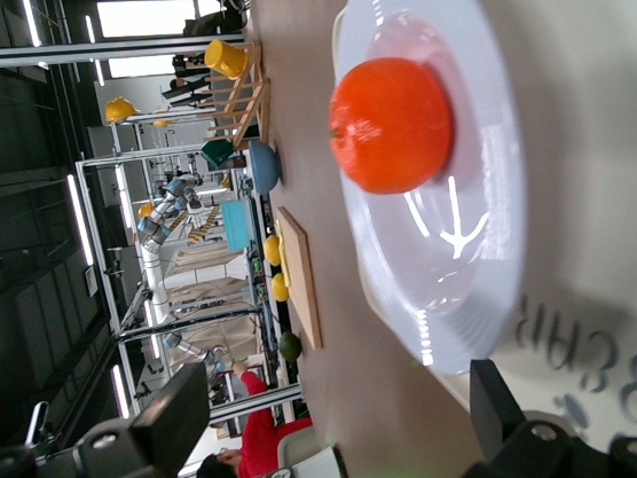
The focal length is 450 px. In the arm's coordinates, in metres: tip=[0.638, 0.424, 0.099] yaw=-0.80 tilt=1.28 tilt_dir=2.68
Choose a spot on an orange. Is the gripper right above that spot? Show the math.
Orange: at (391, 125)
Where the gripper would land: (492, 327)
Gap right in the image ~ -0.086 m
Gap up in the image ~ 0.064 m
Image right, in the arm's axes = (cos(yaw), sin(yaw)) = (cos(-0.80), sin(-0.80)) = (0.697, -0.717)
Image up, in the arm's axes = (-sin(yaw), cos(yaw)) = (0.717, 0.697)
Move = gap right * image right + gap up * image up = -0.086 * (0.697, -0.717) + 0.064 * (0.717, 0.697) = (-0.014, 0.106) m
New position = tip + move = (0.638, 0.424) + (-0.014, 0.106) = (0.624, 0.530) m
Length of the move = sqrt((-0.014)**2 + 0.106**2) = 0.107 m
Lined up (within 0.02 m)? 0.107 >= 0.02, so no
